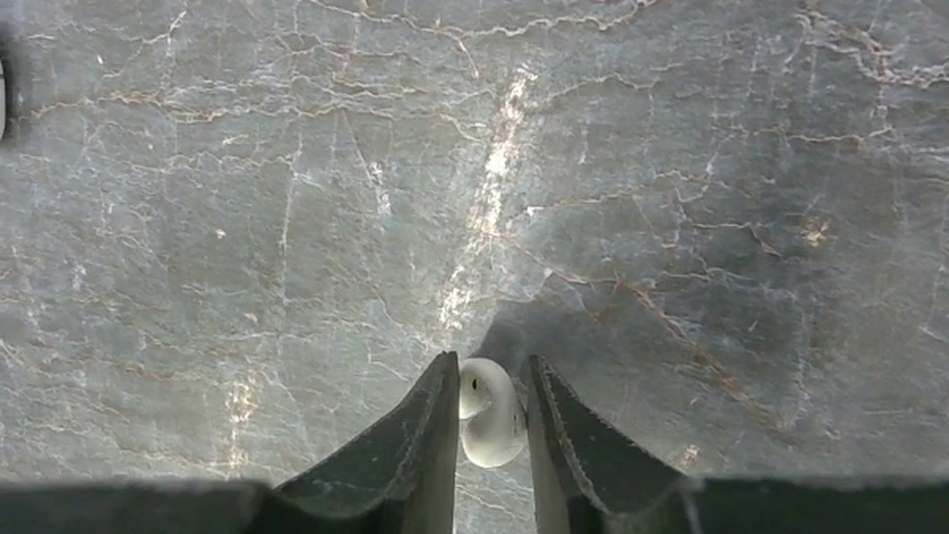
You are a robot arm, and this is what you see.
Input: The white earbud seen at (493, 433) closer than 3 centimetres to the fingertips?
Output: Yes
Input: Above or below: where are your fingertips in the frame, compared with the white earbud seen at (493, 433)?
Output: Above
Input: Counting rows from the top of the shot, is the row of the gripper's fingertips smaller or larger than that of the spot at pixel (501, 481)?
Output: Smaller
